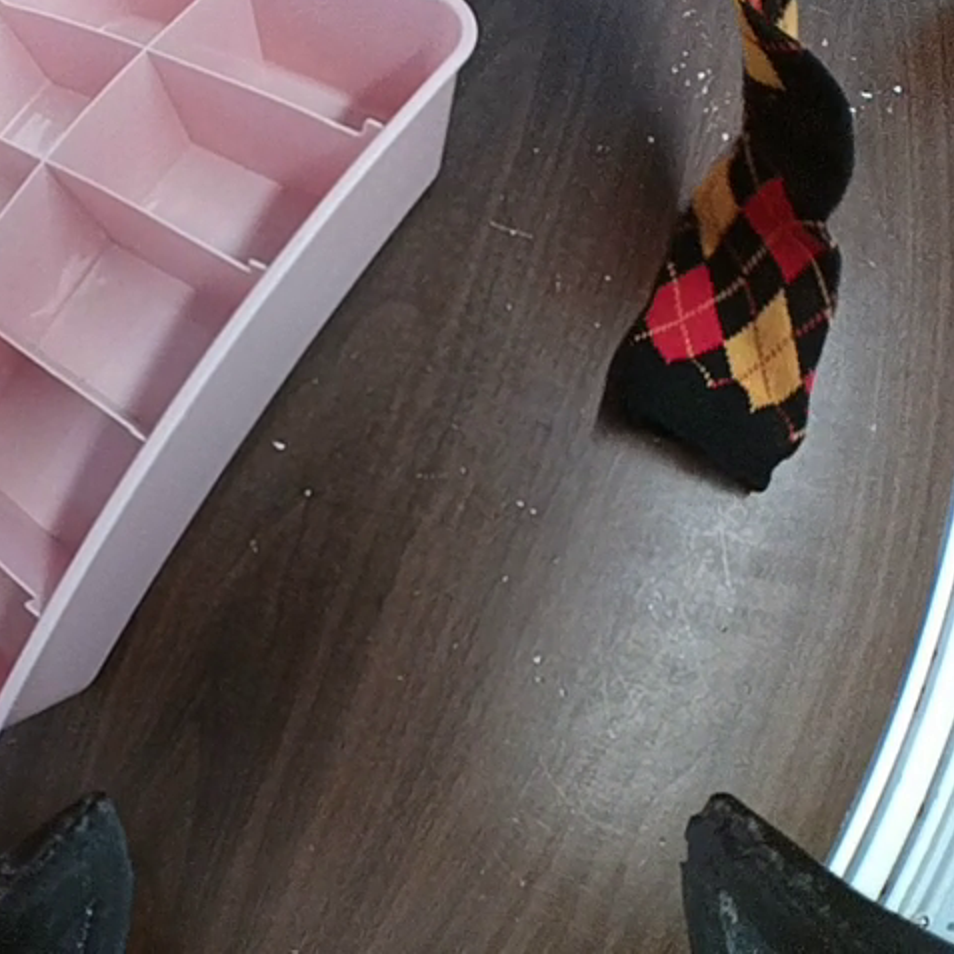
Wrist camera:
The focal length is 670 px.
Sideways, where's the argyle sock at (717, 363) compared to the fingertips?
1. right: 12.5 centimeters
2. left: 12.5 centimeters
1.
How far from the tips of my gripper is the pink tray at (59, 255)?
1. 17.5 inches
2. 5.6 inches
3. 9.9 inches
3.
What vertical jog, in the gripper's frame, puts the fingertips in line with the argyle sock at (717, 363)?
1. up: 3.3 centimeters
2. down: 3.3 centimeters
1.
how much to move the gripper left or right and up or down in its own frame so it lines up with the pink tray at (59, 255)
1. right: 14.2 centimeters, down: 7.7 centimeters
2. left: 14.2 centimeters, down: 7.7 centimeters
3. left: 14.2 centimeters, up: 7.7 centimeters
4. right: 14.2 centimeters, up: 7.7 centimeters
3.
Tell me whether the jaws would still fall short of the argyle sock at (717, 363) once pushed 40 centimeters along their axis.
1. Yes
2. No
2.
